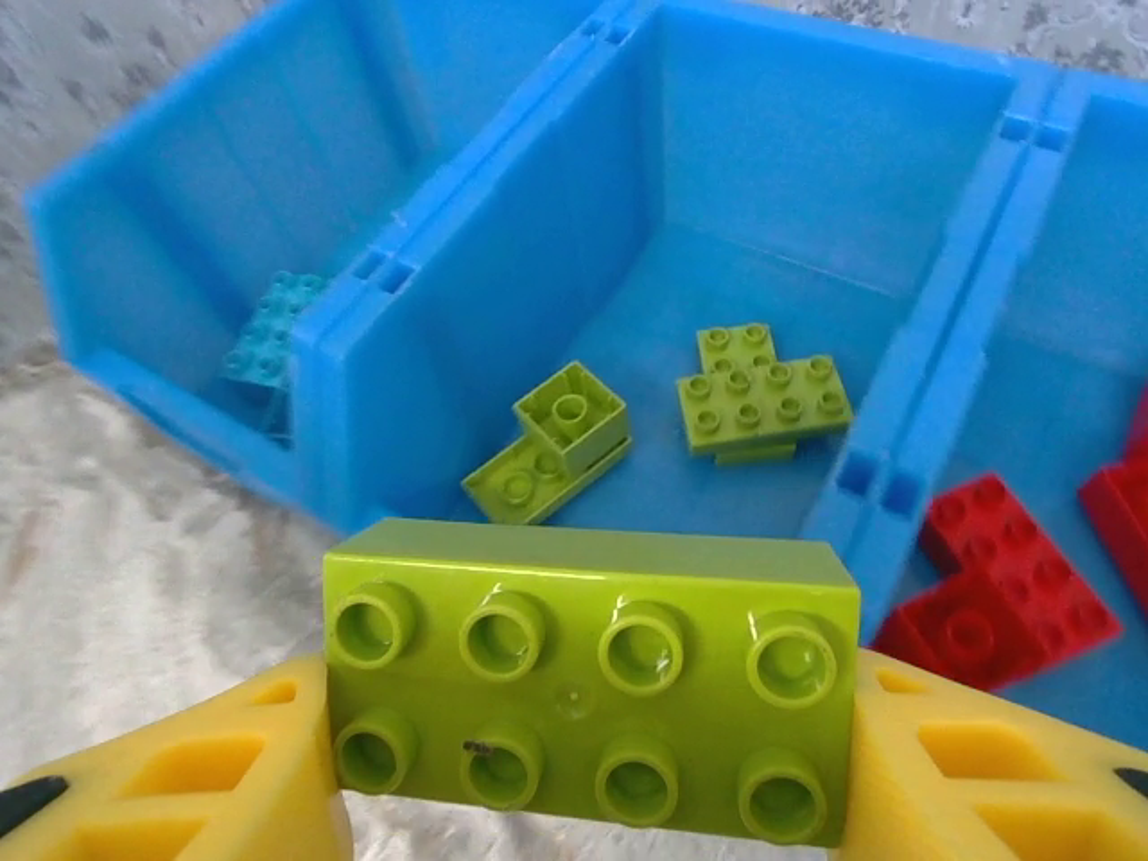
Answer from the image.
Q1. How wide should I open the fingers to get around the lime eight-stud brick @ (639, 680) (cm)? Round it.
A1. 3

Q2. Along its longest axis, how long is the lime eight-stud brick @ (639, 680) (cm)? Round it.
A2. 6

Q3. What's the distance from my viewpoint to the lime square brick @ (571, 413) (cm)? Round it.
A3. 28

